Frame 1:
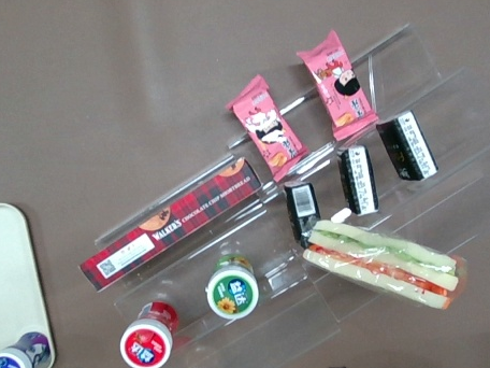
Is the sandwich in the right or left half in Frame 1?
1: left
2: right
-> 2
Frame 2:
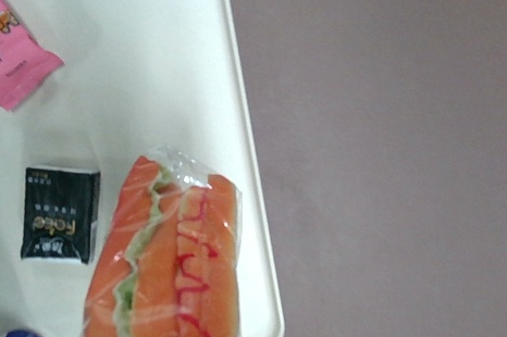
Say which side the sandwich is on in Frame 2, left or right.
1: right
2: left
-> 2
